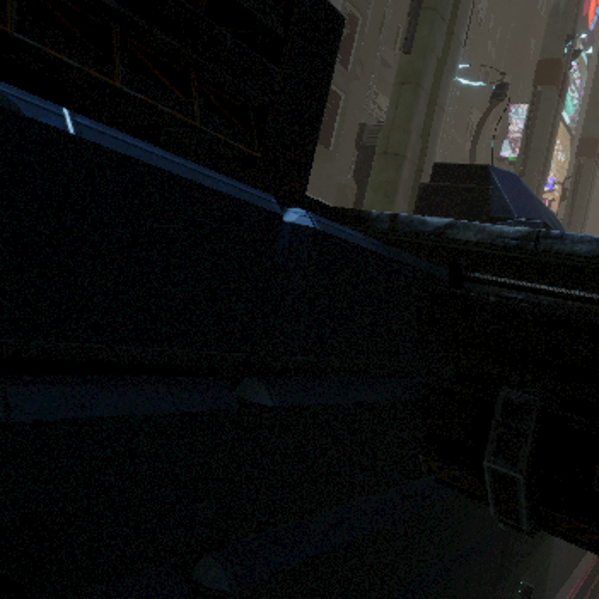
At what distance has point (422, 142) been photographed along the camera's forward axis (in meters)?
14.0

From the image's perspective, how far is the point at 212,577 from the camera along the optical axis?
291 centimetres

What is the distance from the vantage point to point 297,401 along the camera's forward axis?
3.08 m

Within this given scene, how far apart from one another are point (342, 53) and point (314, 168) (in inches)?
176

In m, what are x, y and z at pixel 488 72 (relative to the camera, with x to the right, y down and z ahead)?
(11.84, -14.52, 35.18)

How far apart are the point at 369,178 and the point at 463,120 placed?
22.6 m

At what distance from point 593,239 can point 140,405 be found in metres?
2.36

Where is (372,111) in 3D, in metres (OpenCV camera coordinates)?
(3.50, -9.25, 26.57)

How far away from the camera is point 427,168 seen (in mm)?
14063

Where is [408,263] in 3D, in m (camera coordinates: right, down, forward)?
(0.72, -0.26, 3.85)

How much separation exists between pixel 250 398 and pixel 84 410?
3.50 ft

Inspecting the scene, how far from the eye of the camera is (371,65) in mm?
23773

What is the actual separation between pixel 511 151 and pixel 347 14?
67.3 ft

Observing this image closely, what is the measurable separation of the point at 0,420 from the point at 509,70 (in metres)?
39.3

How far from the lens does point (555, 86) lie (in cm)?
2164

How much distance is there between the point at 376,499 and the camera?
4592 millimetres

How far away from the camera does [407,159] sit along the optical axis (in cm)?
1309

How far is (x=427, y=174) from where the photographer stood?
46.4ft
